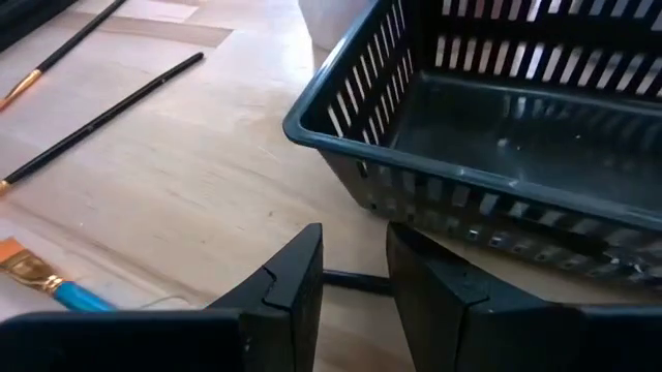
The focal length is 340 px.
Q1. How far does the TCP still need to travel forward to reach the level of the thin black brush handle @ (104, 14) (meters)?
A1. 0.244 meters

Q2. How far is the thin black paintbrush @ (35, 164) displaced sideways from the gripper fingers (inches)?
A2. Left 7.2 inches

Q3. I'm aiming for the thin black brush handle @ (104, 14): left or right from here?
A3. Left

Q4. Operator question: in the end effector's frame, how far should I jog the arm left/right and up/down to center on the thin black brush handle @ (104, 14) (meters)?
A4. Left 0.217 meters, up 0.096 meters

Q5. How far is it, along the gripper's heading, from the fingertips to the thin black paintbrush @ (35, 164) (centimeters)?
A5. 9.1 centimeters

